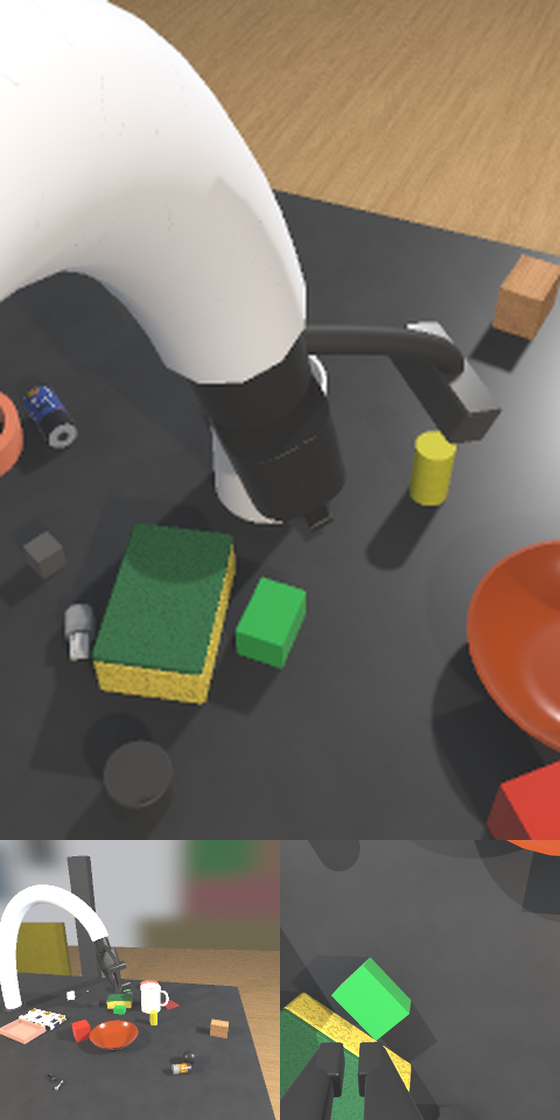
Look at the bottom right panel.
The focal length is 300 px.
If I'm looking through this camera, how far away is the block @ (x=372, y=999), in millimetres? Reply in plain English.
From the lens, the block @ (x=372, y=999) is about 203 mm away.
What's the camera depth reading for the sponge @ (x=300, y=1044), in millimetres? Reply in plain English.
By my estimate, the sponge @ (x=300, y=1044) is 198 mm from the camera.
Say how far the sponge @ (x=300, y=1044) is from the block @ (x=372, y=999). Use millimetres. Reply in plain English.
The distance separating the sponge @ (x=300, y=1044) and the block @ (x=372, y=999) is roughly 59 mm.
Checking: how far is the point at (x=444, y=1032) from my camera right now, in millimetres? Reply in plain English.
In this image, the depth of the point at (x=444, y=1032) is roughly 238 mm.
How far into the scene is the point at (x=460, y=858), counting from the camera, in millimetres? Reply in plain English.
The point at (x=460, y=858) is at a depth of 203 mm.
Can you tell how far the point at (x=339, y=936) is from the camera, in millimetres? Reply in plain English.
In this image, the depth of the point at (x=339, y=936) is roughly 218 mm.
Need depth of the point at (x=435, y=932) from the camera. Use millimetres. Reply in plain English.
Measured from the camera, the point at (x=435, y=932) is 216 mm away.
